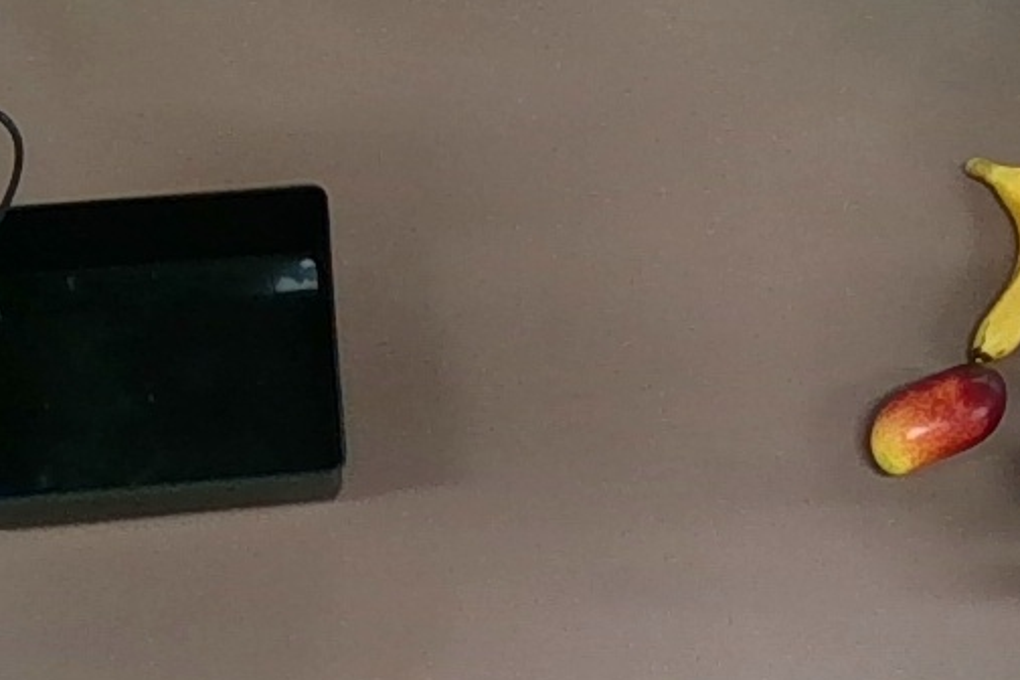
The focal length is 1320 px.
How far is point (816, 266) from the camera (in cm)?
114.4
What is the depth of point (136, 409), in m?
1.088
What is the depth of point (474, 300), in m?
1.130
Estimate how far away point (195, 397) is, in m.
1.096
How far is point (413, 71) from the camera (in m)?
1.208
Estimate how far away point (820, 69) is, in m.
1.207
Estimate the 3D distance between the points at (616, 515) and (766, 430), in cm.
14.6
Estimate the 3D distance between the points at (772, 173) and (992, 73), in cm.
23.3
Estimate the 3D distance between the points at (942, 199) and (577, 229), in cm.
32.2
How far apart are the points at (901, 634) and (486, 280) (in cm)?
44.4
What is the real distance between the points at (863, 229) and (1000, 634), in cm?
35.8
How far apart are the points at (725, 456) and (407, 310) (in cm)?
29.4
